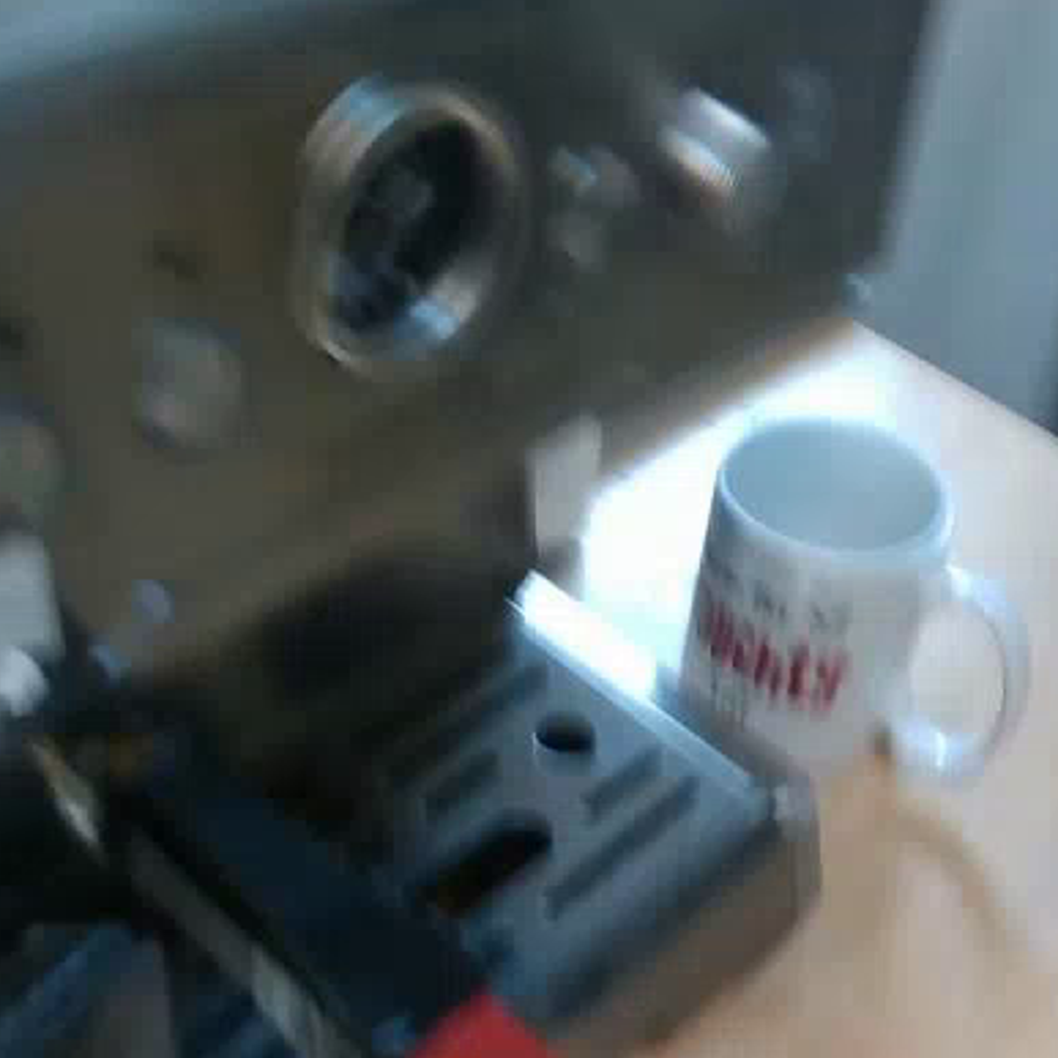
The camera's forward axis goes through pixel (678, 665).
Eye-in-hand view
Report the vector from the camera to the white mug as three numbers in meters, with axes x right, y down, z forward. (0.046, -0.028, 0.517)
